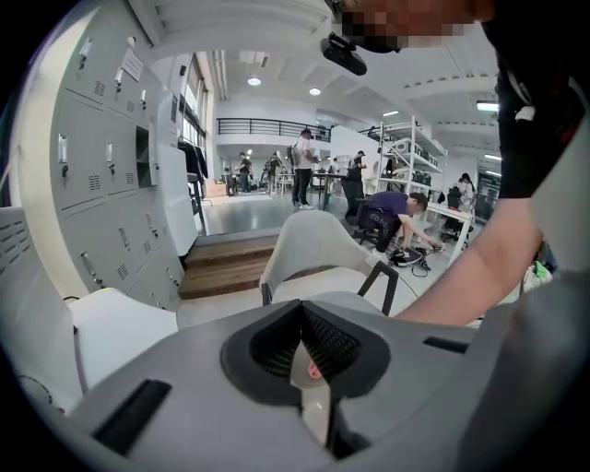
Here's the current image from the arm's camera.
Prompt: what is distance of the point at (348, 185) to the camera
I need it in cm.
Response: The depth is 178.6 centimeters.

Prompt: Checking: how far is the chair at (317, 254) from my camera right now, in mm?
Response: 646 millimeters from the camera.

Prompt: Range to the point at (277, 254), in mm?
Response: 532 millimeters from the camera.

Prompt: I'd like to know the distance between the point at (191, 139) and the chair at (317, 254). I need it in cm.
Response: ~461.0 centimeters

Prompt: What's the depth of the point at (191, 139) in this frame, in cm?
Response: The depth is 286.0 centimeters.

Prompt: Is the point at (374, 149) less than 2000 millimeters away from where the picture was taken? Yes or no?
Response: No.

